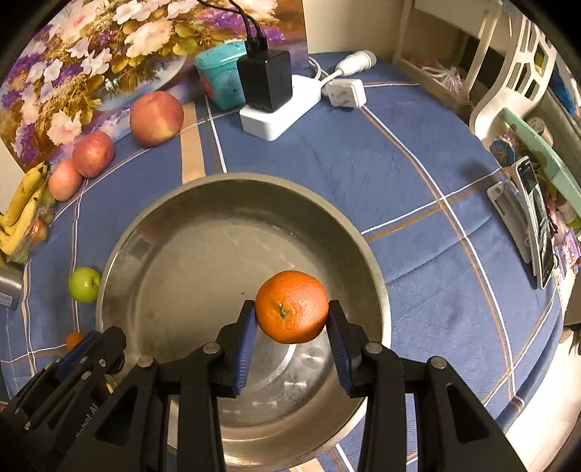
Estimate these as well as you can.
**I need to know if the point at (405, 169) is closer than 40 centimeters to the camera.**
yes

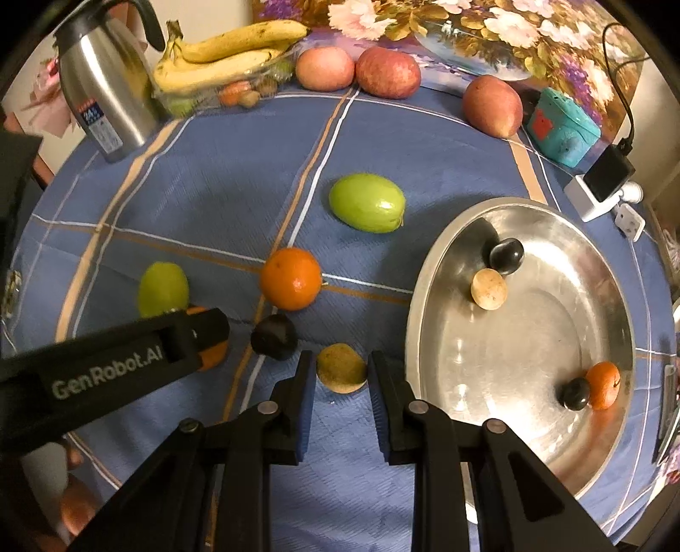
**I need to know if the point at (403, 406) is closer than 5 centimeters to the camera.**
no

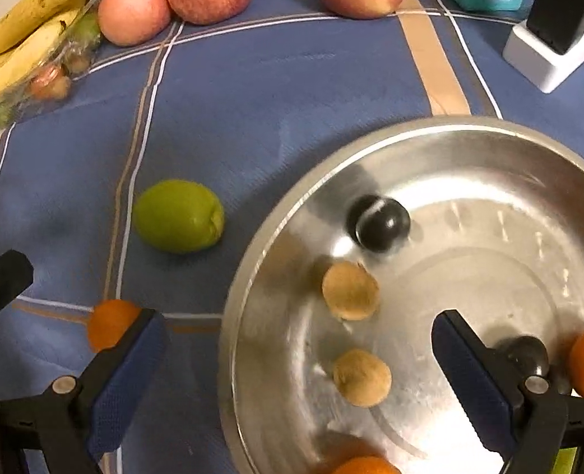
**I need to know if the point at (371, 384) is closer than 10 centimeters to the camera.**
no

